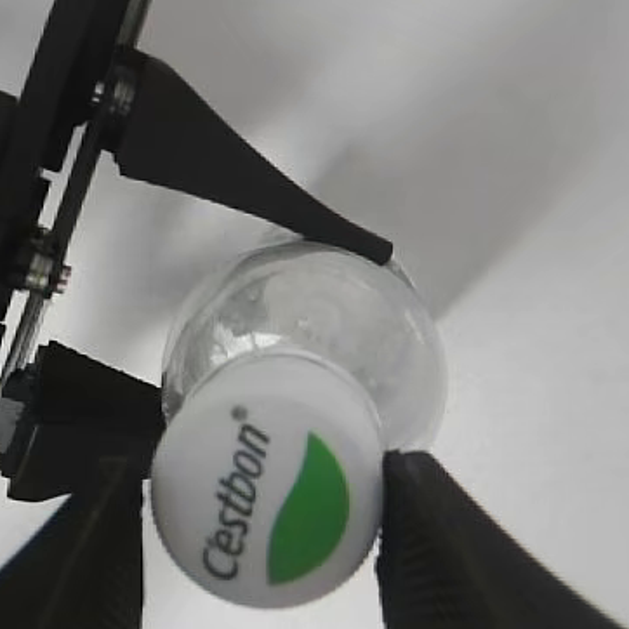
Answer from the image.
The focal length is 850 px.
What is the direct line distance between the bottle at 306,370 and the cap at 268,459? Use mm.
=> ~14 mm.
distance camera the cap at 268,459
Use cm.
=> ~11.1 cm.
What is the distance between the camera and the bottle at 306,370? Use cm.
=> ~11.7 cm.
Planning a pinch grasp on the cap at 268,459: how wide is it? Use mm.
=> ~31 mm.
